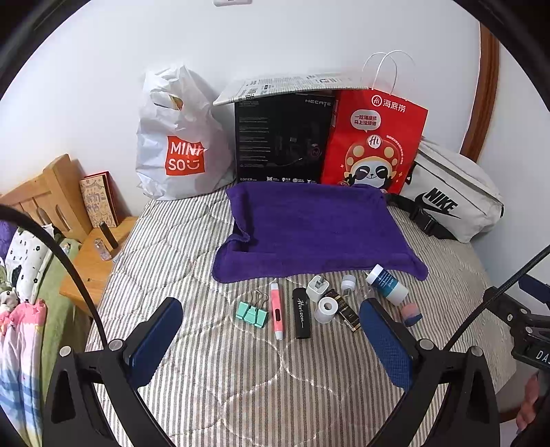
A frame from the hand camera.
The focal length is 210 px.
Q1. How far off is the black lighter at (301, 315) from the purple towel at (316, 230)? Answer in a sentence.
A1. The distance of the purple towel at (316, 230) from the black lighter at (301, 315) is about 18 cm.

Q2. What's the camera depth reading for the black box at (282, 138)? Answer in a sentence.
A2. The distance between the camera and the black box at (282, 138) comes out to 43 cm.

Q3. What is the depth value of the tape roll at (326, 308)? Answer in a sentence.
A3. The depth of the tape roll at (326, 308) is 28 cm.

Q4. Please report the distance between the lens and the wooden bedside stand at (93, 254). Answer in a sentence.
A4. In camera coordinates, the wooden bedside stand at (93, 254) has a depth of 54 cm.

